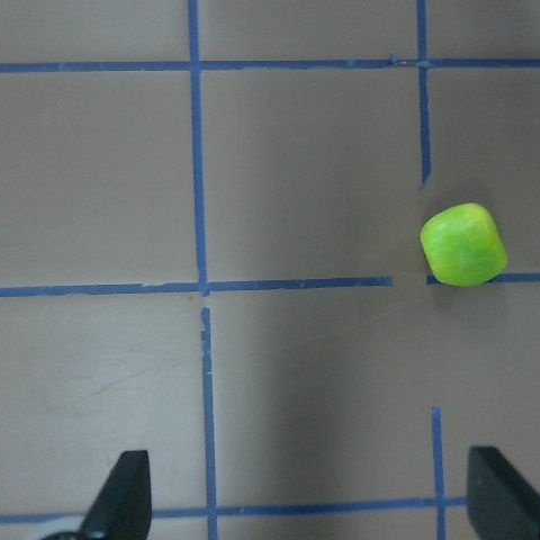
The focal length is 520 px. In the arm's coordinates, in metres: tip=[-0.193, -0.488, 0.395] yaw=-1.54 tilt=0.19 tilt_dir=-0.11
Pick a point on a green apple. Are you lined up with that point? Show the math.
Green apple: pixel (466, 253)
Spot straight below the gripper: (271, 354)
Error right in the picture: about 0.187 m
Error up in the picture: about 0.096 m
Picture right, in the arm's axes = (cos(yaw), sin(yaw)) = (cos(-1.54), sin(-1.54)) = (0.031, -1.000)
Picture up, in the arm's axes = (-sin(yaw), cos(yaw)) = (1.000, 0.031)
Move = error right * picture right + error up * picture up = 0.187 * (0.031, -1.000) + 0.096 * (1.000, 0.031) = (0.102, -0.184) m
Target = tip + move = (-0.193, -0.488) + (0.102, -0.184) = (-0.091, -0.672) m
Length of the move = sqrt(0.102^2 + (-0.184)^2) = 0.210 m
Lined up (within 0.02 m)? 0.210 >= 0.02, so no
